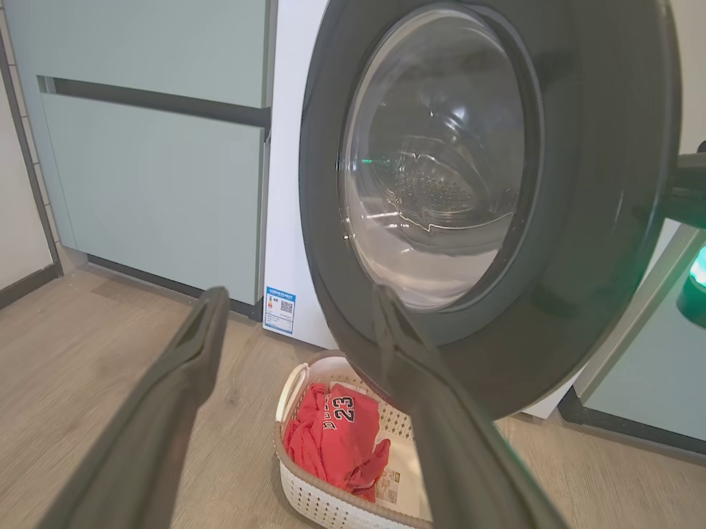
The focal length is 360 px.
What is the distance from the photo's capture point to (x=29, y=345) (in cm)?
68.5

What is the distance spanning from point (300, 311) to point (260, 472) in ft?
0.994

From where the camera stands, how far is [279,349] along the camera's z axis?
2.631 ft

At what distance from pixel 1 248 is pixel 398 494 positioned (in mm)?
976

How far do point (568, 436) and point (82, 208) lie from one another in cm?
115.0

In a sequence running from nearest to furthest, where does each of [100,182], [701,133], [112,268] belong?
1. [701,133]
2. [100,182]
3. [112,268]

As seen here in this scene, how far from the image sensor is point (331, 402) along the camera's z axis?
0.528 meters

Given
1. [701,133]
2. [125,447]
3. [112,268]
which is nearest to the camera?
[125,447]

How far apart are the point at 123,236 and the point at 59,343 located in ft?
0.874

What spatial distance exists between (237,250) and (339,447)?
42.1cm

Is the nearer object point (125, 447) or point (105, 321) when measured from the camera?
point (125, 447)

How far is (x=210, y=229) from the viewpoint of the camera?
0.714m

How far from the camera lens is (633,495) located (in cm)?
66.2

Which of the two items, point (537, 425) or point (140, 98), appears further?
point (537, 425)

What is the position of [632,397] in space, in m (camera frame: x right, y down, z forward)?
(0.481, 0.230, 0.669)

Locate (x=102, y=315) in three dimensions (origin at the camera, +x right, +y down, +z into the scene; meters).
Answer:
(-0.594, 0.123, 0.796)

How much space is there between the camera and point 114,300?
0.847 meters

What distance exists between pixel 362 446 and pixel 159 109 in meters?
0.650

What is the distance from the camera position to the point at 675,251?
0.533 m

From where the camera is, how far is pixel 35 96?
652 mm

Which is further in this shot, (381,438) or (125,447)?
(381,438)

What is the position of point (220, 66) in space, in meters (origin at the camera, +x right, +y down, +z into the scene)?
(-0.208, -0.315, 0.542)

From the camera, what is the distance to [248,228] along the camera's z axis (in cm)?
68.8
